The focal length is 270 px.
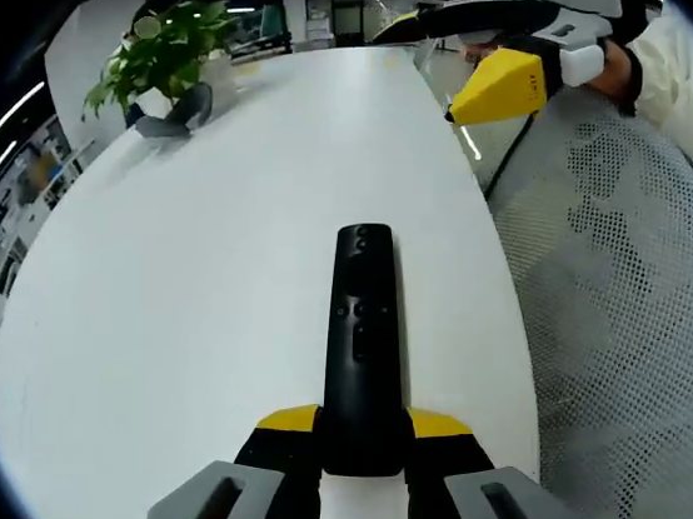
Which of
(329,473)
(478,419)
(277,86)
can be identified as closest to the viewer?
(329,473)

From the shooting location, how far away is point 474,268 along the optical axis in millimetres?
168

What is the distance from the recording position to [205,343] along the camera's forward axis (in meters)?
0.150

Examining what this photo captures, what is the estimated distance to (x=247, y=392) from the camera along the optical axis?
13.1 cm

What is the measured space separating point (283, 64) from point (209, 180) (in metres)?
0.807

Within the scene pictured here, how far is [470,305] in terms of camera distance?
151 mm

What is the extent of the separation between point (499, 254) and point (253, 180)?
23.9 cm

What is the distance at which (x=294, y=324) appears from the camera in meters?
0.155

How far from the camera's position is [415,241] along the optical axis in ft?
0.611

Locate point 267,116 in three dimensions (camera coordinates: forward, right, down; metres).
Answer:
(0.376, -0.133, -0.234)

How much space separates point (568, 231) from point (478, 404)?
0.131 meters

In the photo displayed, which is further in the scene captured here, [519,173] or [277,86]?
[277,86]

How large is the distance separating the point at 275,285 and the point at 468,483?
156mm

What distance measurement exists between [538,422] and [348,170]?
0.845 feet

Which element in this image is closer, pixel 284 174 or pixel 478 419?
pixel 478 419

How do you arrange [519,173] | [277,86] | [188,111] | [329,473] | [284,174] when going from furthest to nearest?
[277,86] → [188,111] → [284,174] → [519,173] → [329,473]

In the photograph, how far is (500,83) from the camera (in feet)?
0.232

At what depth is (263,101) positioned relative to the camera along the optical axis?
1.449 feet

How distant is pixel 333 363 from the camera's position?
115 mm

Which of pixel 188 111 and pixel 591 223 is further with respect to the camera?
pixel 188 111

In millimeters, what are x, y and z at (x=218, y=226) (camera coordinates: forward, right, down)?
(217, -115, -30)

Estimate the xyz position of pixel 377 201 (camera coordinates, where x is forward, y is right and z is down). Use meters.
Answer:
(0.216, 0.025, -0.048)

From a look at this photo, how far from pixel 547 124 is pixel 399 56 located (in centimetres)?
82.7
